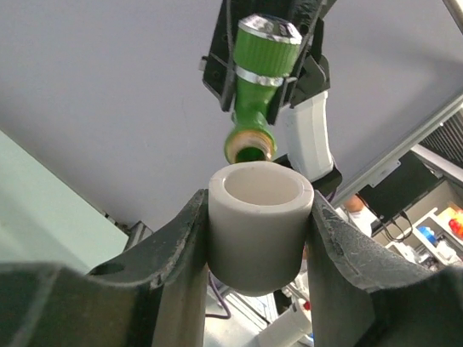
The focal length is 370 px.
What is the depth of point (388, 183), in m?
1.104
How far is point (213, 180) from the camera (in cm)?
11.7
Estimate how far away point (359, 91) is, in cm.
90.1
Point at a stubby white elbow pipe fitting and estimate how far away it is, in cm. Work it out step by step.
Position in the image: (259, 191)
Opposite edges: (259, 295), (261, 162)
Size in the image = sqrt((261 - 259)**2 + (295 - 162)**2) = 133 px
Actual size ~ 4.4 cm
Distance from the camera = focal length * actual size / size in the image = 370 * 4.4 / 133 = 12.2 cm
